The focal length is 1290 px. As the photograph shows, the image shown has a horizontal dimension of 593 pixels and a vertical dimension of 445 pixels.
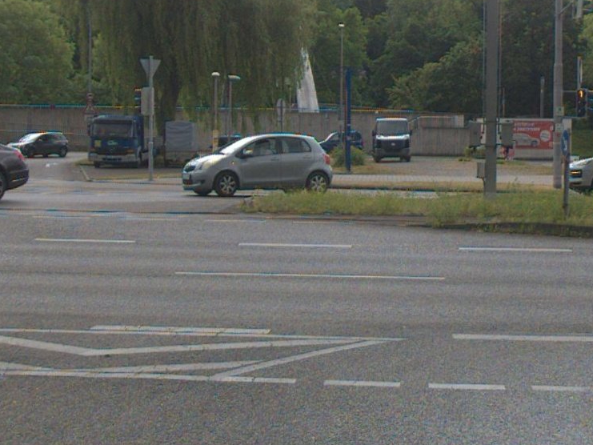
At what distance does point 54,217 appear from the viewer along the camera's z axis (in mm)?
22466

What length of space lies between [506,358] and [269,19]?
62.3 metres

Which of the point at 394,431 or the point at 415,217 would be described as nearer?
the point at 394,431

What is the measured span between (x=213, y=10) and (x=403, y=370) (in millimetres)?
60852

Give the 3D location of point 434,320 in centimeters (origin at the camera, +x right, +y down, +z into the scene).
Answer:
(124, 83, 1155)

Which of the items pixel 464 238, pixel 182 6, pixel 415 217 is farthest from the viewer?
pixel 182 6

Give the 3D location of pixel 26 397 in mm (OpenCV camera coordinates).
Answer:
(-1620, 1000, 7931)

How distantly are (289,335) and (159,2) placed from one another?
59276 millimetres

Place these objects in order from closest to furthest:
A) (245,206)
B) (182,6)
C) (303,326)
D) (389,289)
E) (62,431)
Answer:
(62,431), (303,326), (389,289), (245,206), (182,6)

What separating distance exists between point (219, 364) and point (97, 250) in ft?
26.6

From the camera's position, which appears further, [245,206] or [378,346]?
[245,206]

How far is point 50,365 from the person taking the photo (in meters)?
9.10

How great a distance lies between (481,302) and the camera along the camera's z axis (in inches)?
493

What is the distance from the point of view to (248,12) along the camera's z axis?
2772 inches

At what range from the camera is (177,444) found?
6872mm

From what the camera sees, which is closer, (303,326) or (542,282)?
(303,326)

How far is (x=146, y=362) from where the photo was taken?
30.6 ft

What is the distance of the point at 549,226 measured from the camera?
19.8 m

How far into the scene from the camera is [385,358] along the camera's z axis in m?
9.56

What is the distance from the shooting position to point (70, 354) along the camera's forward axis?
9566mm

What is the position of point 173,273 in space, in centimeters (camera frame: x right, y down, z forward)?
(-140, 55, 1490)

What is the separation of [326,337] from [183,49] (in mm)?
59202

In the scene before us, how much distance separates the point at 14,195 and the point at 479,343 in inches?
721
